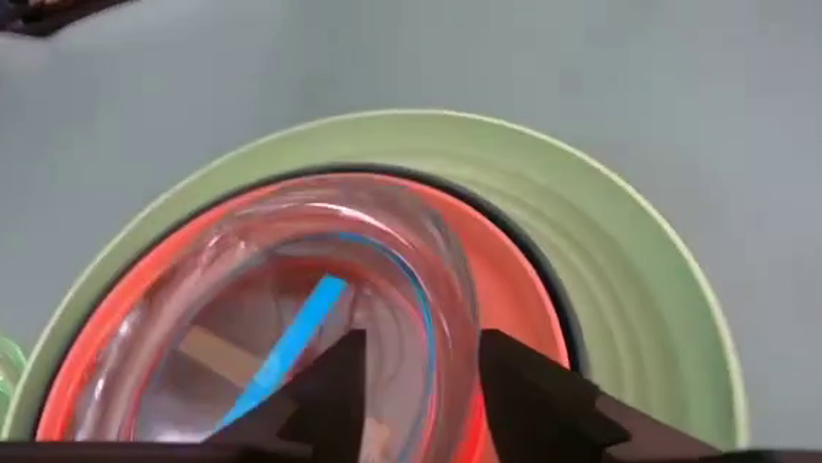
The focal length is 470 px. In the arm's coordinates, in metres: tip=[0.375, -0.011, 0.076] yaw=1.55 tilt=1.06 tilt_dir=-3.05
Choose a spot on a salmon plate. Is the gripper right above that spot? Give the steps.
Salmon plate: at (519, 296)
Spot straight below the gripper: (445, 438)
Offset right in the image ≈ 0.032 m
Offset up in the image ≈ 0.046 m
Image right, in the arm's axes = (cos(yaw), sin(yaw)) = (cos(1.55), sin(1.55)) = (0.021, 1.000)
Image up, in the arm's axes = (-sin(yaw), cos(yaw)) = (-1.000, 0.021)
Move = offset right × image right + offset up × image up = 0.032 × (0.021, 1.000) + 0.046 × (-1.000, 0.021) = (-0.045, 0.033) m
Goal = tip + move = (0.375, -0.011) + (-0.045, 0.033) = (0.330, 0.022) m
Length of the move = √((-0.045)² + 0.033²) = 0.056 m
Lined up (within 0.02 m)? 0.056 ≥ 0.02, so no
